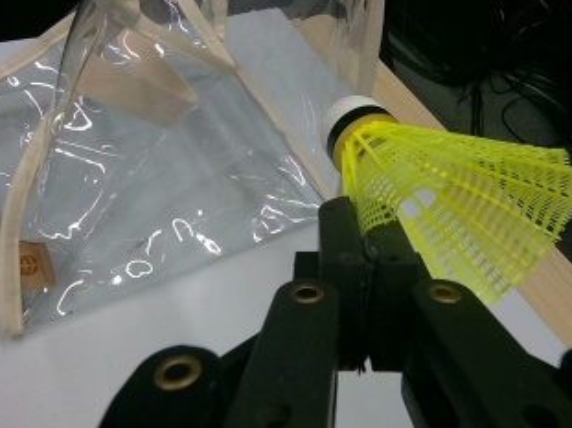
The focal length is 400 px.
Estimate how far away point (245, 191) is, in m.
0.340
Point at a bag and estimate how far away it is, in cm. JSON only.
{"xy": [148, 164], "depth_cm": 33.6}
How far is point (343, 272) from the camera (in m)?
0.077
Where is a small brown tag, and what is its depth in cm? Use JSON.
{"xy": [37, 270], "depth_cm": 24.9}
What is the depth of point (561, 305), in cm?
35.9
